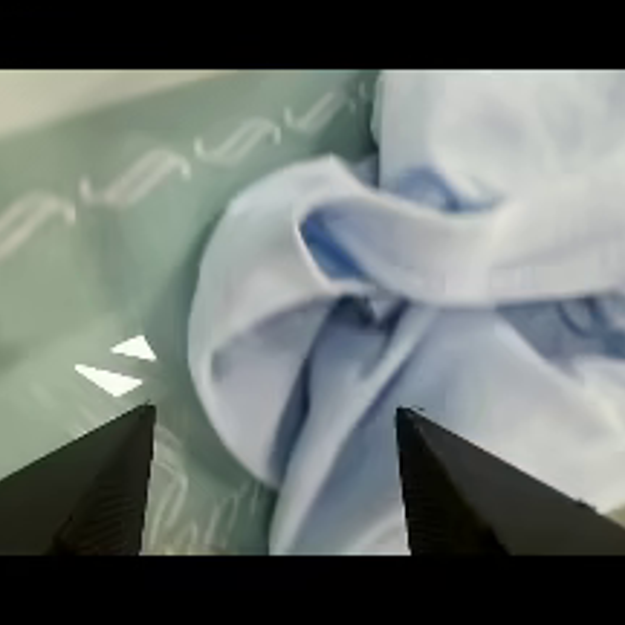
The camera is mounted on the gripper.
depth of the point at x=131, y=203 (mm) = 182
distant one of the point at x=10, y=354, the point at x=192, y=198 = point at x=192, y=198
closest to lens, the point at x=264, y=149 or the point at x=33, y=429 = point at x=33, y=429
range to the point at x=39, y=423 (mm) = 176
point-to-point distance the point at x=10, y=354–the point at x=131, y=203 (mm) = 49
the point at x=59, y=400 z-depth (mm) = 179
